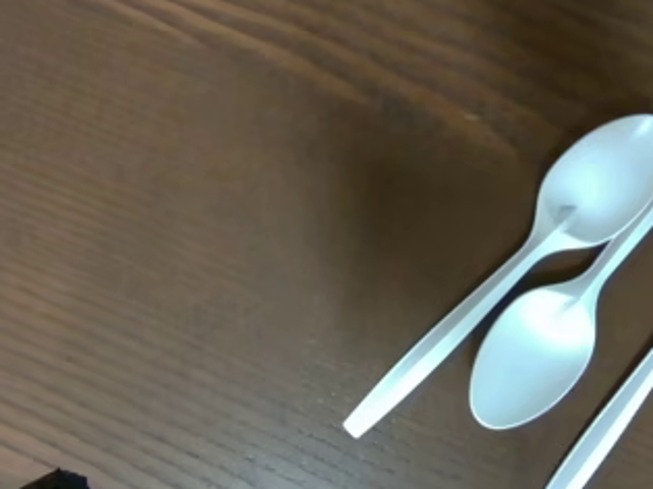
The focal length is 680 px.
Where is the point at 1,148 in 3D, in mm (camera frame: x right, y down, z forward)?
(-130, -38, 288)

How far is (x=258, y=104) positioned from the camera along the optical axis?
0.280 m

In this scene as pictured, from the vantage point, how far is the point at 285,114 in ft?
0.912

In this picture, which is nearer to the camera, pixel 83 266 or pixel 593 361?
pixel 593 361

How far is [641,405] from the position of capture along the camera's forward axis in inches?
9.64

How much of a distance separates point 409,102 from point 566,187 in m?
0.072

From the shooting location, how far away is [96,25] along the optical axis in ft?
0.959

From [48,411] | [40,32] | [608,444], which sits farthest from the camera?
[40,32]

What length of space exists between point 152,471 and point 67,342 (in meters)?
0.060

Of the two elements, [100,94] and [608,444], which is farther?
[100,94]

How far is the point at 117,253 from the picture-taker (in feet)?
0.905

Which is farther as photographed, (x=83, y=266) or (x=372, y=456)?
(x=83, y=266)

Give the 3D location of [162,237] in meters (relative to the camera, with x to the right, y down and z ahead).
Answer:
(-0.064, -0.003, 0.275)

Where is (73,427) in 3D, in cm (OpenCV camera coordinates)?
(-9.6, 7.1, 26.7)

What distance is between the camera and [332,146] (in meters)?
0.274

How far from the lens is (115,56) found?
0.289 m

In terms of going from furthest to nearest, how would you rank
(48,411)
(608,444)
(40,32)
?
(40,32), (48,411), (608,444)

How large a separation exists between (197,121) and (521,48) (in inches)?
5.31

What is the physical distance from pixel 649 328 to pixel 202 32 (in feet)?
0.710

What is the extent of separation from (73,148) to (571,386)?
0.217m

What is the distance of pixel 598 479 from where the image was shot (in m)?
0.243

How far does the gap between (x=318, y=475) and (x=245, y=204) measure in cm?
10.9

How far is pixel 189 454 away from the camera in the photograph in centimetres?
26.0
